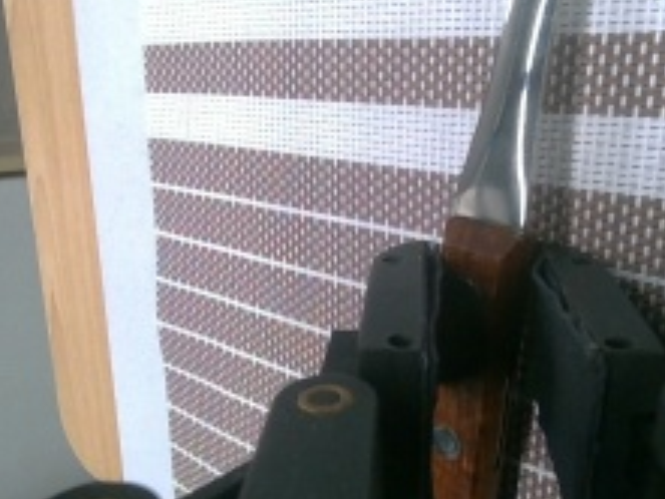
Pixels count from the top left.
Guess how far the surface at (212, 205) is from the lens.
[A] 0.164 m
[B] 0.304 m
[A] 0.164 m

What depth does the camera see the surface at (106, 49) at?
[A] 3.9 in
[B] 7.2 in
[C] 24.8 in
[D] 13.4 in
[B] 7.2 in

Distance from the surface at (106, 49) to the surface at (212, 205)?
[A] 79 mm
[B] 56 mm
[B] 56 mm

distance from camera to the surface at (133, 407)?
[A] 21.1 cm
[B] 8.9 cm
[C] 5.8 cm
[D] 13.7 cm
[A] 21.1 cm

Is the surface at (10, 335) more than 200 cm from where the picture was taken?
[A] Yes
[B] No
[B] No

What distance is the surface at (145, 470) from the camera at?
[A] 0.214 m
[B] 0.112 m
[A] 0.214 m

